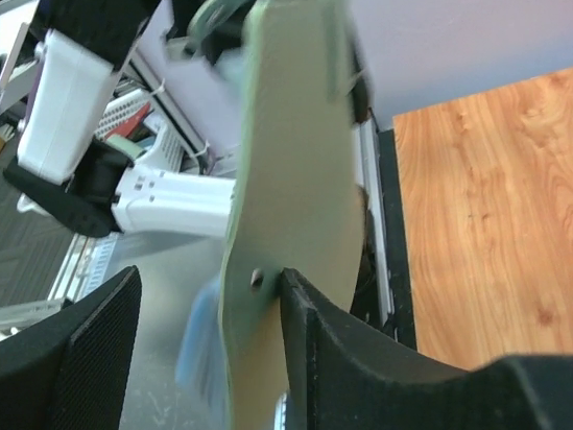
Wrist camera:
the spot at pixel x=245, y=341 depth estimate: 13.8 cm.
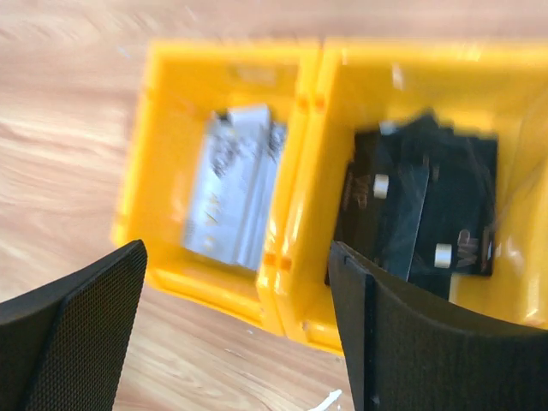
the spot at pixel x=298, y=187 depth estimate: 19.8 cm.
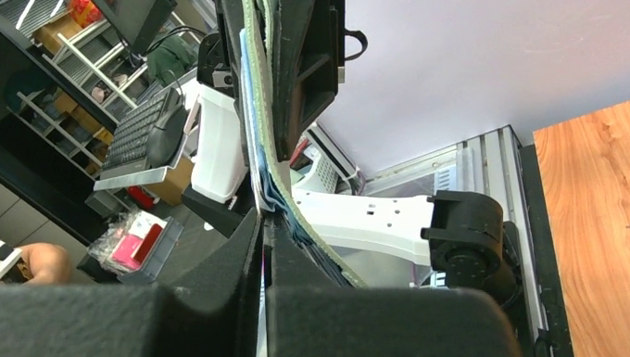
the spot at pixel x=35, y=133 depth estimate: 391.1 cm.
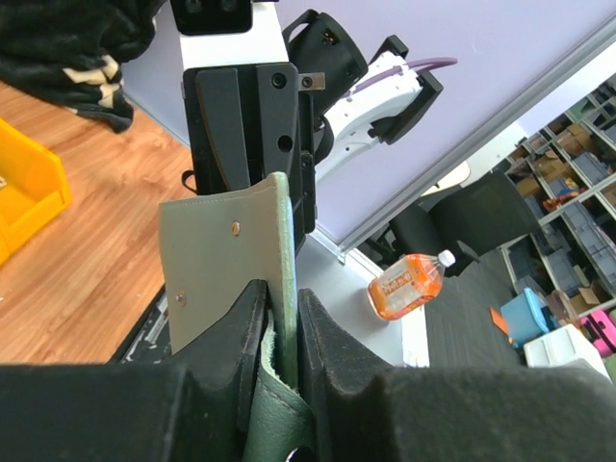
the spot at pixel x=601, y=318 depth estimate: 362.4 cm.
